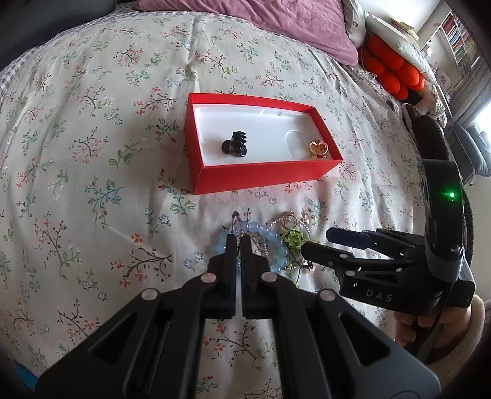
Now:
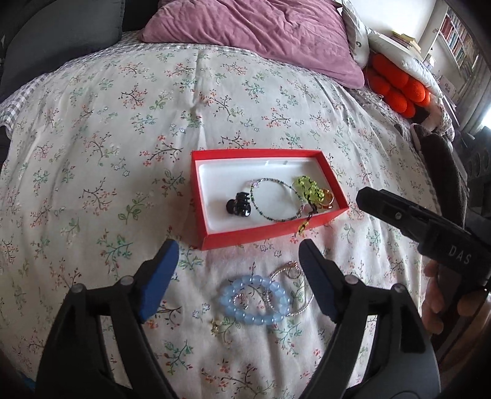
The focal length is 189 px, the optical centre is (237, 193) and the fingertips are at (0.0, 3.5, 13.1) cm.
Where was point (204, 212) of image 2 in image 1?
[199, 148]
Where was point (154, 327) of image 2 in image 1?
[142, 279]
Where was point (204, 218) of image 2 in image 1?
[200, 153]
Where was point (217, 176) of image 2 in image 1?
[213, 118]
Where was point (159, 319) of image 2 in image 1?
[148, 270]
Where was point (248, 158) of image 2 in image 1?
[244, 105]
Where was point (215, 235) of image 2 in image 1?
[211, 168]
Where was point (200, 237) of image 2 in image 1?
[193, 178]
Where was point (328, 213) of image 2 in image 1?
[322, 161]
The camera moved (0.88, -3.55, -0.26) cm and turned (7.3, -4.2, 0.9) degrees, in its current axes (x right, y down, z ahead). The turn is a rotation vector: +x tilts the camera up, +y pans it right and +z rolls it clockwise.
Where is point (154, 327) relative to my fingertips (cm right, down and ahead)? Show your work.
In image 1: (142, 279)
Lens distortion: too large to triangulate
Estimated depth: about 13.7 cm
Right of the camera: about -8.1 cm
Down from the camera: about 13.1 cm
Offset = (right, down, depth) - fingertips = (-8.1, 13.1, 13.7) - (0.0, 3.5, 13.1) = (-8.1, 9.6, 0.6) cm
Between the fingers? no
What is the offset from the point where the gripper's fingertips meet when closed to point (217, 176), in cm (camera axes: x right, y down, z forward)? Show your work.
In image 1: (213, 118)
Lens distortion: too large to triangulate
Estimated depth: about 20.3 cm
Right of the camera = (x - centre x) * depth / focal length = (217 - 237) * 20.3 / 189 = -2.1 cm
Down from the camera = (y - centre y) * depth / focal length = (176 - 193) * 20.3 / 189 = -1.8 cm
Offset = (right, down, depth) - fingertips = (-2.1, -1.8, 20.3) - (0.0, 3.5, 13.1) = (-2.1, -5.3, 7.2) cm
Between the fingers? no
